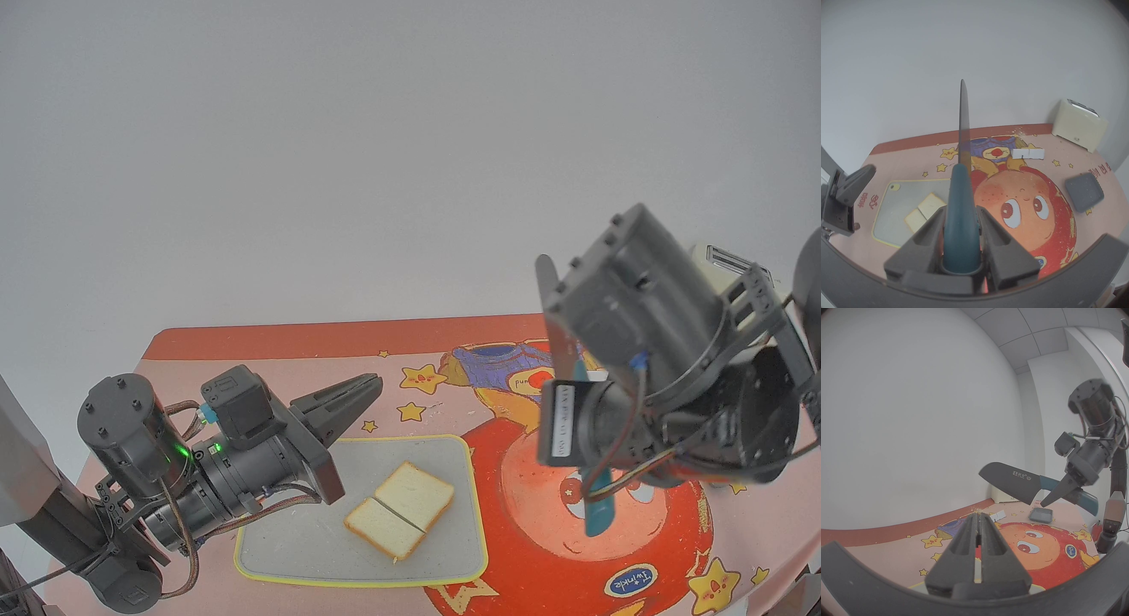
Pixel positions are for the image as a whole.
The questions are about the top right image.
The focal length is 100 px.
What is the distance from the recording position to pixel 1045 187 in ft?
0.870

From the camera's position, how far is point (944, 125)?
46.7 cm

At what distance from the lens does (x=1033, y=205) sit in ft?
0.766

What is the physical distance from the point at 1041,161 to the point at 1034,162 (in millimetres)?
27

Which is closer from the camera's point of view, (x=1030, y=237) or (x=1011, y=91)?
(x=1030, y=237)

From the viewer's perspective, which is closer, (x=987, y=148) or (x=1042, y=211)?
(x=1042, y=211)

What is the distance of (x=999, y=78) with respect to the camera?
1.136 feet

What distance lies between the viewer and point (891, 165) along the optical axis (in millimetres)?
351

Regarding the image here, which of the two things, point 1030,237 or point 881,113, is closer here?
point 1030,237

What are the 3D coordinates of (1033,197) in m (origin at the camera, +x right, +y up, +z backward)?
(0.158, -0.114, -0.248)

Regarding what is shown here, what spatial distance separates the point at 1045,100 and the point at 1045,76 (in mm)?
119

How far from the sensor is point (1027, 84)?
364 mm

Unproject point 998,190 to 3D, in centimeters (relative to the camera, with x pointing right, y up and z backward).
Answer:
(6.4, -9.9, -27.1)

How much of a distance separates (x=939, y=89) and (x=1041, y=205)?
0.513m

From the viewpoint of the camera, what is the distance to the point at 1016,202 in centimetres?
24.4

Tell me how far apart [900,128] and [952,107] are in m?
0.287

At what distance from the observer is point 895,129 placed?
1.444 ft
